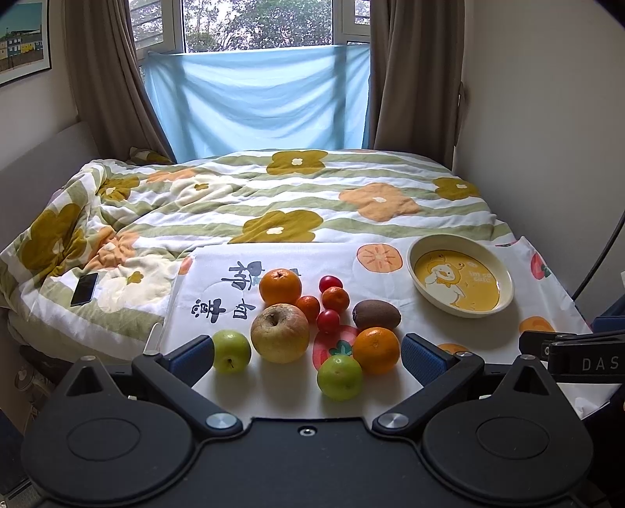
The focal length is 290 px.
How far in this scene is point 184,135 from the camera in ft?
5.02

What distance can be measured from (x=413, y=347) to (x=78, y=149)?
176.4 cm

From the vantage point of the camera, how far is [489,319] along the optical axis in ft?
1.29

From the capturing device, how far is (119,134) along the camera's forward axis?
4.513 ft

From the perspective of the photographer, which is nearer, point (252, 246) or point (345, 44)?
point (252, 246)

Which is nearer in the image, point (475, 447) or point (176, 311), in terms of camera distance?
point (475, 447)

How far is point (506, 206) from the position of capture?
1.07 meters

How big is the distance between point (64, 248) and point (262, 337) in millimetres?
920

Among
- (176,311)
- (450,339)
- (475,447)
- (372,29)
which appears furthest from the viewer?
(372,29)

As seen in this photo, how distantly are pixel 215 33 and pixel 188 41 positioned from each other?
0.17 meters

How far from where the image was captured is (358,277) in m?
0.47

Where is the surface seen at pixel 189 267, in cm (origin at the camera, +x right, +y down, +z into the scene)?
(-21.0, -0.6, 49.2)

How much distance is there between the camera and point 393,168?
4.025 ft

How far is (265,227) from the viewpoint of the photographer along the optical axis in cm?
90.5

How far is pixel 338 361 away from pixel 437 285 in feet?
0.78

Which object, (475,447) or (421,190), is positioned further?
(421,190)

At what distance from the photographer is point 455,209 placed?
97.6cm

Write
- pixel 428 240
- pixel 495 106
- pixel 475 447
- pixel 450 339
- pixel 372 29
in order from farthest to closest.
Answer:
1. pixel 372 29
2. pixel 495 106
3. pixel 428 240
4. pixel 450 339
5. pixel 475 447

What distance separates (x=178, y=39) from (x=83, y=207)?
1130 millimetres

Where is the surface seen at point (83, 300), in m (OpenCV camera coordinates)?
(-0.648, 0.085, 0.659)

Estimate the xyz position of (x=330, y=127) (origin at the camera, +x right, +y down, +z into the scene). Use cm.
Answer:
(13.9, -85.9, 159.2)

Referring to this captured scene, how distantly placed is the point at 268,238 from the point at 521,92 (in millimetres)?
1196

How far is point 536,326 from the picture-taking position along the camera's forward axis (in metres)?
0.37
